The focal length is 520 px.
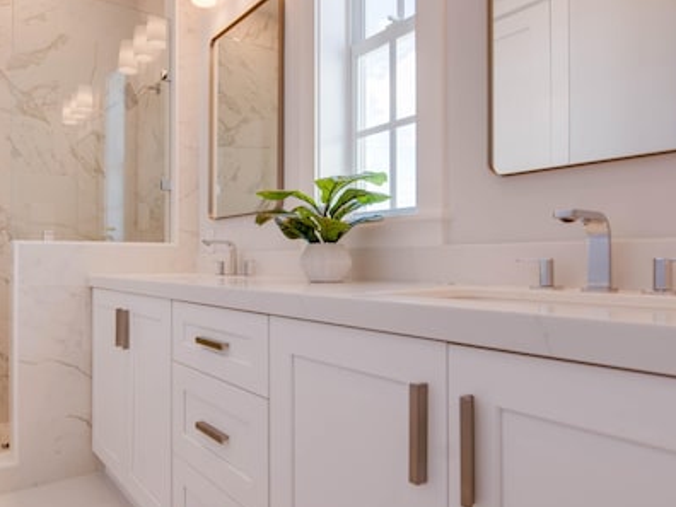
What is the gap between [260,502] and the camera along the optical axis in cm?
103

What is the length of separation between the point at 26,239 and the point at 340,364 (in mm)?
1794

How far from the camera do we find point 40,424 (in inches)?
77.3

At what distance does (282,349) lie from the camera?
101 centimetres

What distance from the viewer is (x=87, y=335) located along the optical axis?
2.08 m

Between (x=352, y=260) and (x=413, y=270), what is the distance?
25cm

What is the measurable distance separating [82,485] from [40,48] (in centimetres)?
190

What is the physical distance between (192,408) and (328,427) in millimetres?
560

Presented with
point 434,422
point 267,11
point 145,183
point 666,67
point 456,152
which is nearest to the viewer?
point 434,422

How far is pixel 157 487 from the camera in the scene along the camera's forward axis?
4.77 ft

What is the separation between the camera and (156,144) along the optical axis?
8.13ft

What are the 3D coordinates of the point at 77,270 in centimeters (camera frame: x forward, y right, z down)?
(207, -108, 7)

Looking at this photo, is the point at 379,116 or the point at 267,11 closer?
the point at 379,116

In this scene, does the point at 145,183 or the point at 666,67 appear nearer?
the point at 666,67

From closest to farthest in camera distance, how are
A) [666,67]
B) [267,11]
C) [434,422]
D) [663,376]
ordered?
[663,376] → [434,422] → [666,67] → [267,11]

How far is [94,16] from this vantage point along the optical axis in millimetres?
2371

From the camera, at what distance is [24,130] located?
229cm

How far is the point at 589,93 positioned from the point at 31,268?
196 centimetres

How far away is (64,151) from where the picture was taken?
2.25m

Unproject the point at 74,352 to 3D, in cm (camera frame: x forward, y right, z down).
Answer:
(205, -109, 41)

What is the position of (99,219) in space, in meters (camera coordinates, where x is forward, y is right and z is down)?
(2.26, -1.07, -0.15)

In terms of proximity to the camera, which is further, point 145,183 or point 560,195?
point 145,183

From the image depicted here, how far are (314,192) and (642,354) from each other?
4.53ft
